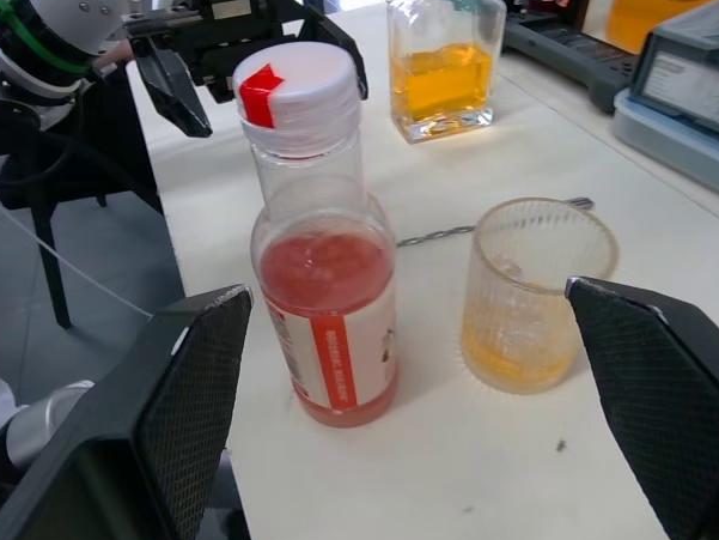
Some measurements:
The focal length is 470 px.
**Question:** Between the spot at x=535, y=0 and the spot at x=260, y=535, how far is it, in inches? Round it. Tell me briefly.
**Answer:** Going straight from the spot at x=260, y=535 to the spot at x=535, y=0 covers 25in.

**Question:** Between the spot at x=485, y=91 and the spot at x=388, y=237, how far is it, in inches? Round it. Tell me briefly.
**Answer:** Going straight from the spot at x=388, y=237 to the spot at x=485, y=91 covers 12in.

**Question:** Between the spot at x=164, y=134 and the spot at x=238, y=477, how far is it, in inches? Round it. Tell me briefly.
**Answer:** Going straight from the spot at x=238, y=477 to the spot at x=164, y=134 covers 15in.

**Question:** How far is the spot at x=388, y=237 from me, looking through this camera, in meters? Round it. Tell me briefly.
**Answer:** Looking through the camera, the spot at x=388, y=237 is about 0.20m away.

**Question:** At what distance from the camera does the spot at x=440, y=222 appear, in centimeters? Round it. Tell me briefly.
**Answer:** The spot at x=440, y=222 sits 38cm from the camera.

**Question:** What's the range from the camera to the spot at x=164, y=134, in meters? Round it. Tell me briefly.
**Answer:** From the lens, the spot at x=164, y=134 is about 0.49m away.

